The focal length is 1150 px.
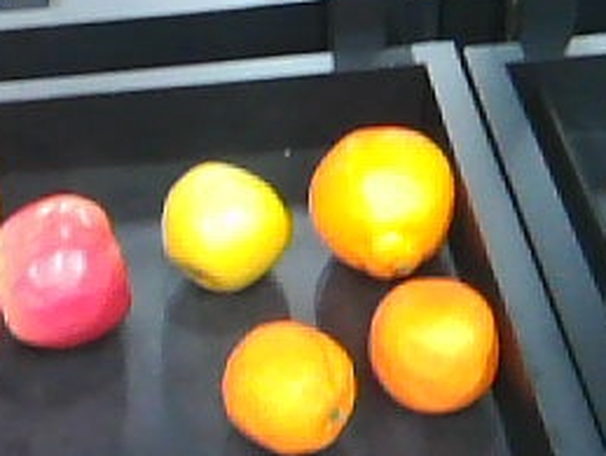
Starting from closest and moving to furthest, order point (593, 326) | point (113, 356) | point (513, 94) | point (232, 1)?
point (593, 326), point (113, 356), point (513, 94), point (232, 1)

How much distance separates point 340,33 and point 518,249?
25.3cm

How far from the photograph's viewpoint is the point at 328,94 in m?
0.869

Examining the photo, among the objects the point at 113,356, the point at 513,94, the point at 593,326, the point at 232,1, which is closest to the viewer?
the point at 593,326

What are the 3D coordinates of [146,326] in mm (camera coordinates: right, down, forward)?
(-102, 65, 752)

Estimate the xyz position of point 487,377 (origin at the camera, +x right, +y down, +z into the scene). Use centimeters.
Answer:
(10.3, 8.4, 66.0)

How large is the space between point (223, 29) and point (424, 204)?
0.284m

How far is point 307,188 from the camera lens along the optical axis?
0.863 meters

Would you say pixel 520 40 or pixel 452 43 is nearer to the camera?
pixel 520 40

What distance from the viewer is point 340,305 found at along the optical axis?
2.511ft

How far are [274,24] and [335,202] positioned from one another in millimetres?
244

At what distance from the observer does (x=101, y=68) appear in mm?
949

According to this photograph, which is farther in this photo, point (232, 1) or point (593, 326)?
point (232, 1)

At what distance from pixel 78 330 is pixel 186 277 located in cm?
11.4

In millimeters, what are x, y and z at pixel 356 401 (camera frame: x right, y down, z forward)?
(32, 104, 697)

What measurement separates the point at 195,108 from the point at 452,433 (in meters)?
0.327

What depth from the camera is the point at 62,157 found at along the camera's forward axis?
2.890ft

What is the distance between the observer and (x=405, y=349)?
653 mm

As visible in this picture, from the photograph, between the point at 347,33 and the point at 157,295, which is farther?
the point at 347,33

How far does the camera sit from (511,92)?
82.7cm

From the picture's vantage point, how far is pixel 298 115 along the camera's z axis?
0.877 meters

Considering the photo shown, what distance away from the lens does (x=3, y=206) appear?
85.3 centimetres

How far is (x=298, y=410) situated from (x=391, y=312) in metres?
0.084
